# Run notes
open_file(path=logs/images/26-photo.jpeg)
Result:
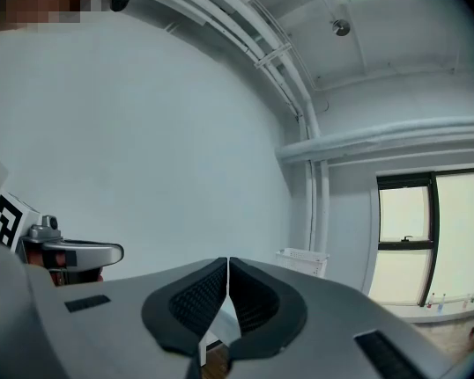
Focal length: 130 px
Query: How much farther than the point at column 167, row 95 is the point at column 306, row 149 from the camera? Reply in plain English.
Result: The point at column 306, row 149 is farther from the camera than the point at column 167, row 95 by 68.4 centimetres.
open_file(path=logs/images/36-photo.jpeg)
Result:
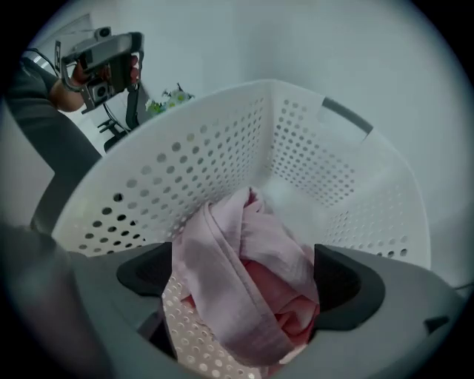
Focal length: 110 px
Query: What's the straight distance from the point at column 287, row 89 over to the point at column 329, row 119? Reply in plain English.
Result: The real-world distance between the point at column 287, row 89 and the point at column 329, row 119 is approximately 8.2 centimetres.
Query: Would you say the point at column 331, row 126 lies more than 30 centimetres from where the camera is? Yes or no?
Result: No.
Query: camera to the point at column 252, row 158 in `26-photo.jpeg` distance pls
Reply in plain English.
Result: The point at column 252, row 158 in `26-photo.jpeg` appears at a camera distance of 129.6 centimetres.
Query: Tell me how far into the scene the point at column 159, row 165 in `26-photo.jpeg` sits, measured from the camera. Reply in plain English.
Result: Measured from the camera, the point at column 159, row 165 in `26-photo.jpeg` is 67.7 centimetres away.
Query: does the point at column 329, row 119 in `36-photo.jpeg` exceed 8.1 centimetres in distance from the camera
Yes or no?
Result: Yes.
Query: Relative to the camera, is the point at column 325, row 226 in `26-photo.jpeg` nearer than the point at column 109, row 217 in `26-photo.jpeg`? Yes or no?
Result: No.
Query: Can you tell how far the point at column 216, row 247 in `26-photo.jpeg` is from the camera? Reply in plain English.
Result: The point at column 216, row 247 in `26-photo.jpeg` appears at a camera distance of 92.0 centimetres.
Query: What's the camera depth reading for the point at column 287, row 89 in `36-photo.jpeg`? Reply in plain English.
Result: The camera is separated from the point at column 287, row 89 in `36-photo.jpeg` by 13.4 centimetres.
